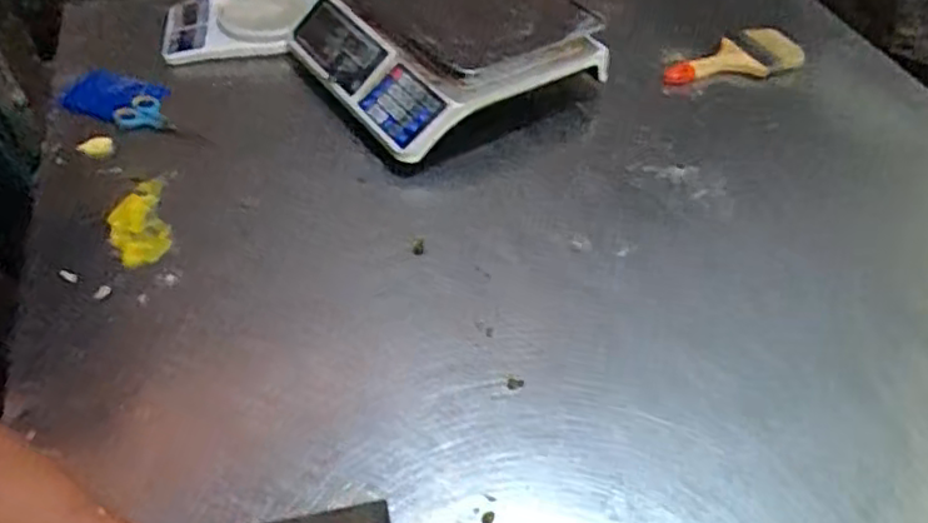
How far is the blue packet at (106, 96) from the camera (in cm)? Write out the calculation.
Edge pixels: (64, 89), (160, 115)
Real span ≈ 13.4 cm
Span in the image = √((160 - 64)² + (115 - 89)²) = 99 px
Focal length ≈ 750 px
Distance = focal length · real span / span in the image = 750 · 13.4 / 99 = 101.5 cm
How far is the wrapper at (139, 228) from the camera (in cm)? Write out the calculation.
Edge pixels: (139, 182), (139, 267)
Real span ≈ 9.6 cm
Span in the image = 267 - 182 = 85 px
Distance = focal length · real span / span in the image = 750 · 9.6 / 85 = 84.7 cm
